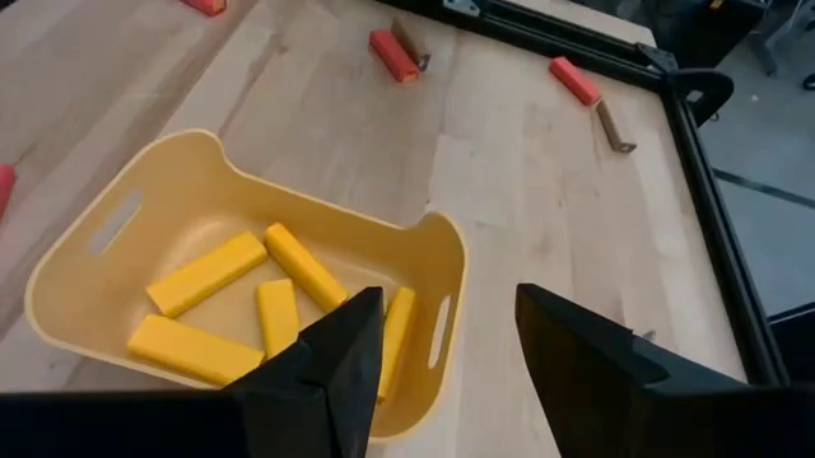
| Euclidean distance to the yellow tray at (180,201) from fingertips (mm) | 235 |
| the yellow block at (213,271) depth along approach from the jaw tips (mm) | 146 |
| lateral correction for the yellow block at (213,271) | left |
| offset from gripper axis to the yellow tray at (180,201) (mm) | left by 164, then down by 22 |
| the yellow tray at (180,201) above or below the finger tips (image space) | above |
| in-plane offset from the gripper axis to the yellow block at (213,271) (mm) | left by 140, then down by 64 |
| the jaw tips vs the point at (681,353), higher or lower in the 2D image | higher |
